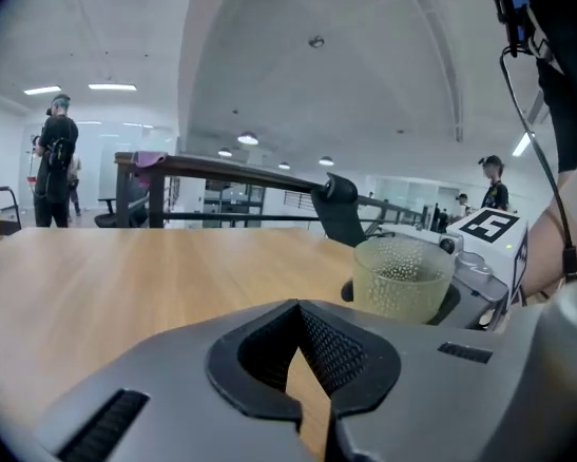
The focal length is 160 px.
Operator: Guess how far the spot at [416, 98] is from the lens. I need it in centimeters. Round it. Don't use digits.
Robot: One hundred ninety-nine centimetres
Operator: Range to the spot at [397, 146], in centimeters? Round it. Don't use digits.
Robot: Three hundred seventy-five centimetres
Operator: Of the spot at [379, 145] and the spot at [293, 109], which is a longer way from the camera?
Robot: The spot at [379, 145]
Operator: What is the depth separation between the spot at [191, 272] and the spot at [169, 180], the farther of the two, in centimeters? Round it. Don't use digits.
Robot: Two hundred five centimetres
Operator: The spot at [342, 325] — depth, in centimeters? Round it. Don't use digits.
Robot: Seven centimetres
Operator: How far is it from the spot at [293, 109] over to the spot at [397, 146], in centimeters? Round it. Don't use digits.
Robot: Three hundred sixteen centimetres
